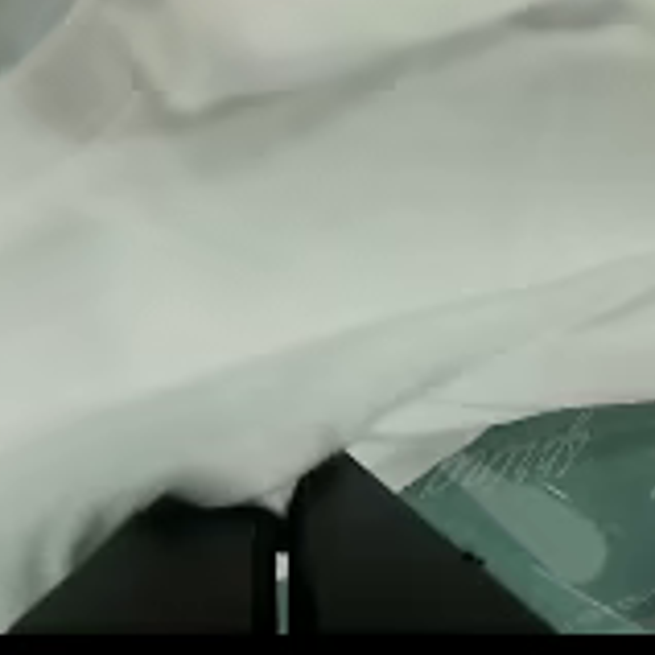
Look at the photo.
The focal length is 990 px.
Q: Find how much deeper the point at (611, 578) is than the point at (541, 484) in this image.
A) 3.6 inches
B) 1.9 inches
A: A
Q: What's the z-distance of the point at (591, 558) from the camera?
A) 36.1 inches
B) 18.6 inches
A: B
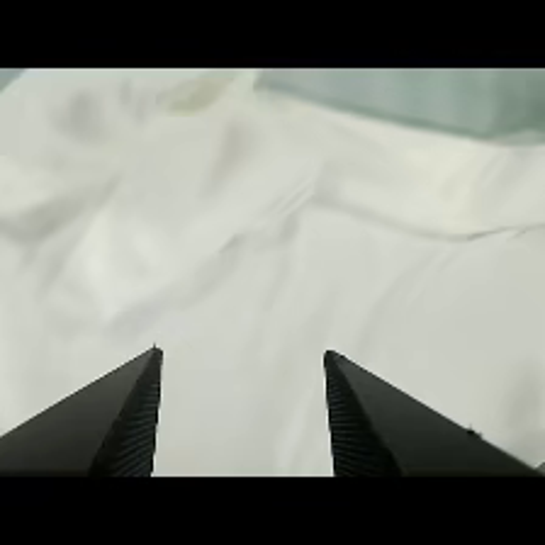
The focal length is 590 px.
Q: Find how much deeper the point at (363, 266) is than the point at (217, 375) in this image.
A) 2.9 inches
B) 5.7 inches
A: A
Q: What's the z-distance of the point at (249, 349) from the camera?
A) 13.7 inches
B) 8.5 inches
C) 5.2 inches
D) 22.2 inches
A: A
